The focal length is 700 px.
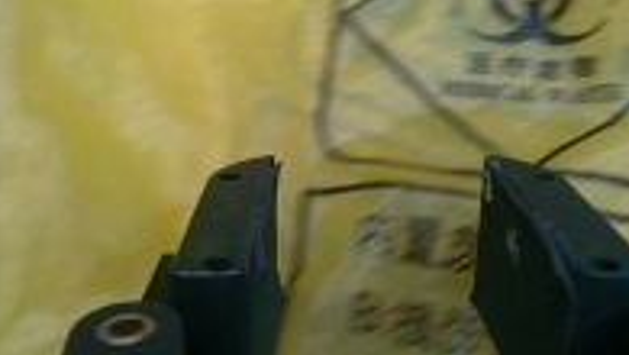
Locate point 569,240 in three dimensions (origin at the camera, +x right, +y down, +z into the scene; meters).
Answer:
(0.029, 0.007, 0.079)

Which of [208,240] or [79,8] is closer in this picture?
[208,240]

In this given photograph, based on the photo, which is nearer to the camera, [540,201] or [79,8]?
[540,201]

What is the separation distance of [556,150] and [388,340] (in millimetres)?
40

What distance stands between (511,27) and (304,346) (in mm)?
66

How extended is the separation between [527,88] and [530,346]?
4.7 cm

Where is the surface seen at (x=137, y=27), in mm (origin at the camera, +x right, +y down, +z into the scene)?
(-31, -26, 123)

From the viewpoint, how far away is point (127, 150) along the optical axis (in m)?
0.113

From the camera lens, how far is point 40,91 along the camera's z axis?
11.6 cm

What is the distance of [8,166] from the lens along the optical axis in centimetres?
12.7

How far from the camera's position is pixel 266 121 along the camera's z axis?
118 mm

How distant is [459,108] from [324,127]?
2.2 cm

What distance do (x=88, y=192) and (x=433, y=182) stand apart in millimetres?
54

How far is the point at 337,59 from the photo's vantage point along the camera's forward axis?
120 mm

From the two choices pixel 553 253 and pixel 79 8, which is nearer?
pixel 553 253

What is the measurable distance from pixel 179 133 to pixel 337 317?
0.041m

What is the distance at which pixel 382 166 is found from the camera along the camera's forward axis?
0.364ft

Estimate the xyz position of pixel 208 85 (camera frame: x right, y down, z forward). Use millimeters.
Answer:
(-18, -16, 121)

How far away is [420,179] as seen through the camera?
4.34 inches

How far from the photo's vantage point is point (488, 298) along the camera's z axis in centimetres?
9.8

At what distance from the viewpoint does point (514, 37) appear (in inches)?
4.67
